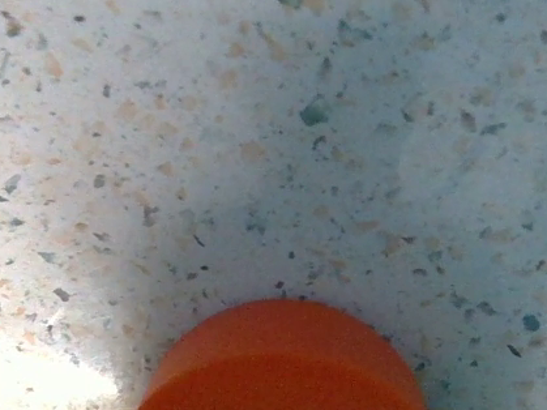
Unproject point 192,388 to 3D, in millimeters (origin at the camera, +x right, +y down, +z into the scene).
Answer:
(-12, 26, 71)

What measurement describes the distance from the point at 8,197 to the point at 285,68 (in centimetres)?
5.2

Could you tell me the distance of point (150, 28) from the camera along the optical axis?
80mm

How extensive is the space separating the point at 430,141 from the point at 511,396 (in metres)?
0.05

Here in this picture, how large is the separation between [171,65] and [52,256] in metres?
0.04

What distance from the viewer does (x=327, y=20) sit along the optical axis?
3.04 inches

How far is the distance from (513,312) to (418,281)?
1.7cm

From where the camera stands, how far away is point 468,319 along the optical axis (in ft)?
0.28

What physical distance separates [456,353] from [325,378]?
3.1cm

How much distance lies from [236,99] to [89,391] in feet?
0.20

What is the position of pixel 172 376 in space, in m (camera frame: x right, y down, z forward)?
(-0.014, 0.025, 0.071)

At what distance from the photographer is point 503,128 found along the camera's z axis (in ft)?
0.26

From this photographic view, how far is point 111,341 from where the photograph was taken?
92mm

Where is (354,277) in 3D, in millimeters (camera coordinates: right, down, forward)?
(14, 12, 86)

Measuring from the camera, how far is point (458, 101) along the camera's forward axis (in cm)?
7.8

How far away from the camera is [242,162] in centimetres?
8.3

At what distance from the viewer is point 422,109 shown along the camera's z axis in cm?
7.9

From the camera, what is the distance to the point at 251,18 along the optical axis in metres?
0.08
